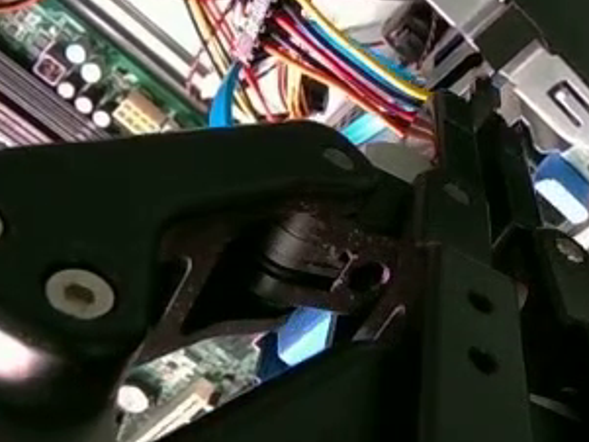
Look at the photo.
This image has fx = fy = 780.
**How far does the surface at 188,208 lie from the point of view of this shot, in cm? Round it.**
9

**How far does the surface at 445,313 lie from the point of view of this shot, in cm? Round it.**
9

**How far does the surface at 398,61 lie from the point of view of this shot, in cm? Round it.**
31

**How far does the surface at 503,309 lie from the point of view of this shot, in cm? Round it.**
9

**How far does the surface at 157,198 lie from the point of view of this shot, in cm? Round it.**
9

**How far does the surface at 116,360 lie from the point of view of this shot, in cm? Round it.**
7

